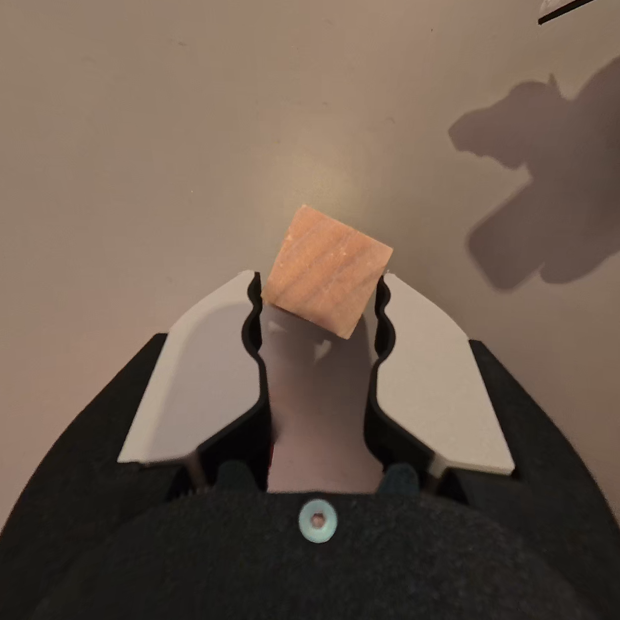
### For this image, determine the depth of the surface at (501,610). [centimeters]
4.2 cm

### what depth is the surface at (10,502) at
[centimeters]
22.3 cm

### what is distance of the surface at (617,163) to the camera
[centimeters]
20.8 cm

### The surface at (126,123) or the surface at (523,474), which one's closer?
the surface at (523,474)

